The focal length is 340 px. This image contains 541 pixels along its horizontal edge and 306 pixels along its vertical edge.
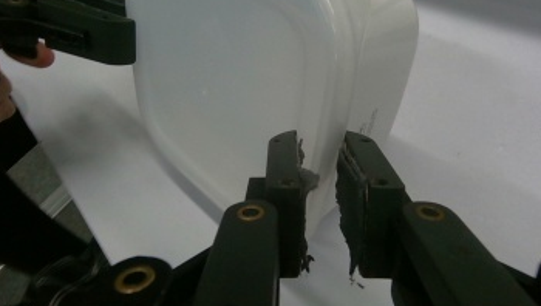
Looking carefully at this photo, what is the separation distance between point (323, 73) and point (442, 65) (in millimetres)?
135

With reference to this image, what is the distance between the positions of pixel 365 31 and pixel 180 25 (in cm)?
9.6

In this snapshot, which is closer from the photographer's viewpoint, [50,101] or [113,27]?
[113,27]

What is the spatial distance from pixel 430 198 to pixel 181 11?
147 mm

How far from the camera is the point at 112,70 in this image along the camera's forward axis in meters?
0.307

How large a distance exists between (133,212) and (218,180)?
0.072 metres

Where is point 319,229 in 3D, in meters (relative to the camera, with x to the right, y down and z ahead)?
(0.026, 0.040, 0.175)

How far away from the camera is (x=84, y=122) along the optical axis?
0.284m

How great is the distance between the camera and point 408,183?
0.554 ft

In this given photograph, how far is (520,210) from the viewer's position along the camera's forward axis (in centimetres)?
14.5

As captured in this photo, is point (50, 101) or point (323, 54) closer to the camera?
point (323, 54)

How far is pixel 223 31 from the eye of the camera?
0.130 meters

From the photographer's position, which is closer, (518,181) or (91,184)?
(518,181)

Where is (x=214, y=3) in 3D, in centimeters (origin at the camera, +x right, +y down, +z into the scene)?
(-2.1, -5.7, 12.7)

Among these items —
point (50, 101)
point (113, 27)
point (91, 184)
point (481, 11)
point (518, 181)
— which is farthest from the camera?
point (50, 101)

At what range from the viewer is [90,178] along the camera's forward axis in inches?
9.91

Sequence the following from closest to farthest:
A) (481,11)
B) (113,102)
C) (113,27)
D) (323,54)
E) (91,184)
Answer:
(323,54)
(113,27)
(481,11)
(91,184)
(113,102)

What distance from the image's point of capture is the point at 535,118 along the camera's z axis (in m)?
0.160

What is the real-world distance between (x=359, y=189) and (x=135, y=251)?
0.173 metres

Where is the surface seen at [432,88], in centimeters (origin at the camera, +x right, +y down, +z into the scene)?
(9.4, -3.7, 18.8)

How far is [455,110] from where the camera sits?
0.582 feet

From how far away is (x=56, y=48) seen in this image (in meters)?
0.179

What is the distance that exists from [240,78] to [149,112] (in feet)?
0.315
